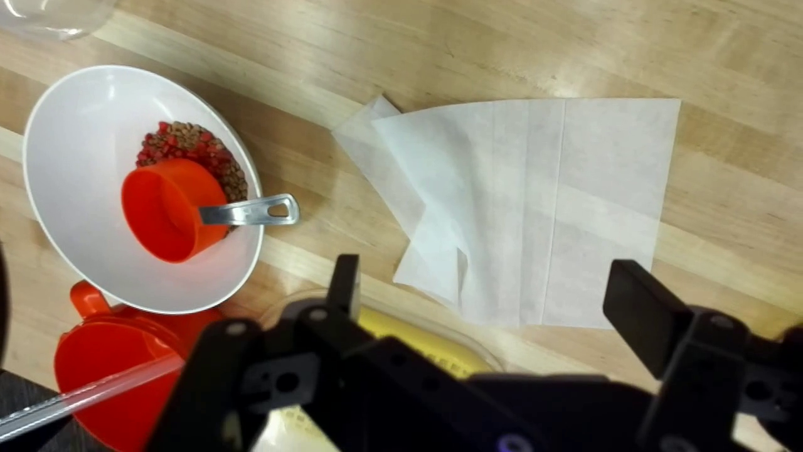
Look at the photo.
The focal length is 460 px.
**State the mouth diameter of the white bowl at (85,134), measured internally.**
169 mm.

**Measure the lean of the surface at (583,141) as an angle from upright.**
89°.

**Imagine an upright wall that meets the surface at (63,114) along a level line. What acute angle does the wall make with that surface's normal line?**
59°.

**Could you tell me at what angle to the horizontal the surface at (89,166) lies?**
60°.

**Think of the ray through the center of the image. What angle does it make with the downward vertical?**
23°.

